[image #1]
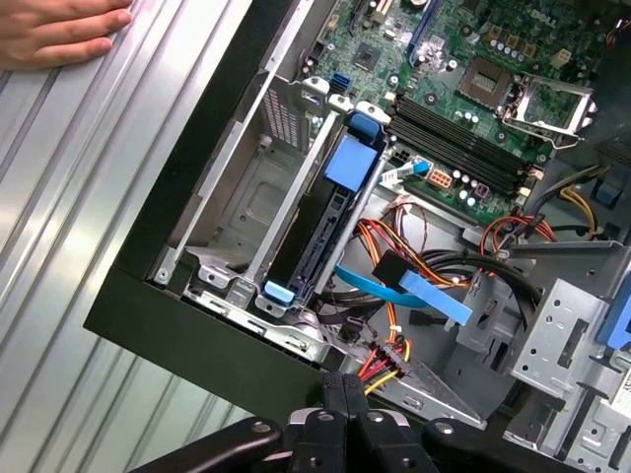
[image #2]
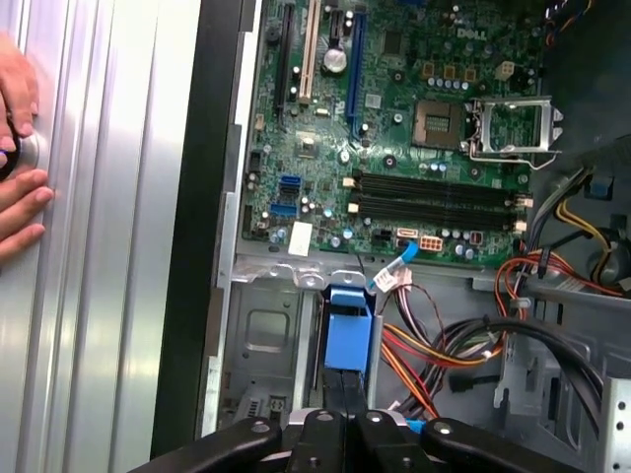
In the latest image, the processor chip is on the right.
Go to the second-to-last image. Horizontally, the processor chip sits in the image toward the right.
